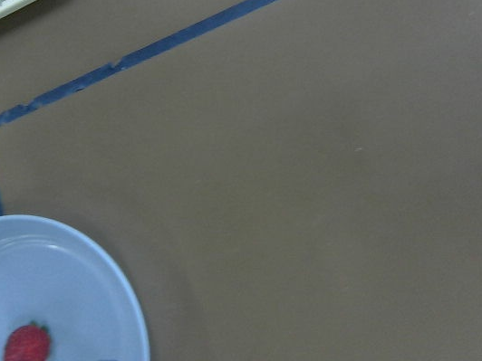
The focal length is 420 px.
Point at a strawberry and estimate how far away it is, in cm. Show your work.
Pixel: (29, 342)
Opposite edges: (7, 341), (50, 341)
Span in pixels = 50 - 7 = 43 px
Real span ≈ 3.0 cm
Depth = focal length × real span / span in pixels = 420 × 3.0 / 43 = 29.3 cm
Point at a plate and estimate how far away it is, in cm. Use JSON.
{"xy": [13, 270], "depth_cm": 32.7}
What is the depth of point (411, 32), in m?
0.281
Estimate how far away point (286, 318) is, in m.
0.288
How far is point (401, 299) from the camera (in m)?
0.275
